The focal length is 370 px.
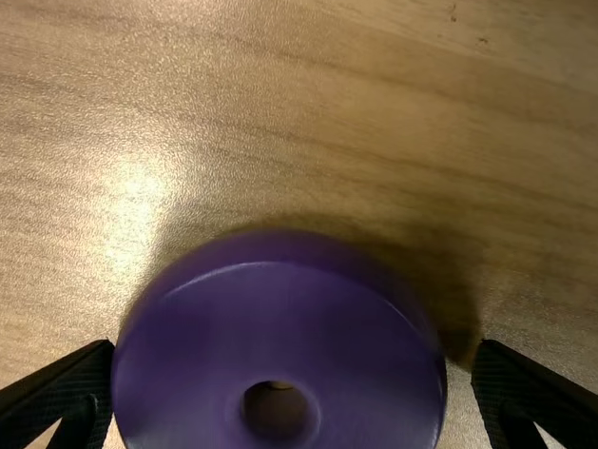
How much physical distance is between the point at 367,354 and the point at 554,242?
5.3cm

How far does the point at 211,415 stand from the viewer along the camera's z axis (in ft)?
0.26

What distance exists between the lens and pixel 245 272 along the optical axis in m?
0.07

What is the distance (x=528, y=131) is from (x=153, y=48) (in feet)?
0.27

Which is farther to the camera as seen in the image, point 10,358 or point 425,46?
point 10,358

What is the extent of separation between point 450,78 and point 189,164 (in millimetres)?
60

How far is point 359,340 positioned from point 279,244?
0.082 feet

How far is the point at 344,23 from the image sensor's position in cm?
7.6

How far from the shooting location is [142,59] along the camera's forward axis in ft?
0.26

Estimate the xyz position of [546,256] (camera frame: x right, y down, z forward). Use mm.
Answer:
(59, 8, 88)

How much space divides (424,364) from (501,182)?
0.145 ft

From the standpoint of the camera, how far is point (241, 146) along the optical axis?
0.274 ft

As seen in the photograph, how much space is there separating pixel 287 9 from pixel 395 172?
4.1cm

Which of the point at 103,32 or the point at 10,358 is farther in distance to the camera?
the point at 10,358

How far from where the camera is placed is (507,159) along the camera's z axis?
3.25 inches

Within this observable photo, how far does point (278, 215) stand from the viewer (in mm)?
87

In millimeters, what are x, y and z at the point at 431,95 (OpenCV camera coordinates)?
(28, -28, 80)

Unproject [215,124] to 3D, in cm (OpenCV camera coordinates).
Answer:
(-1.9, -2.2, 8.2)

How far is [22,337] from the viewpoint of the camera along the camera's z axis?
0.322ft

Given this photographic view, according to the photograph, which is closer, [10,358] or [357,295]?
[357,295]

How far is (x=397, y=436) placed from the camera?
79mm
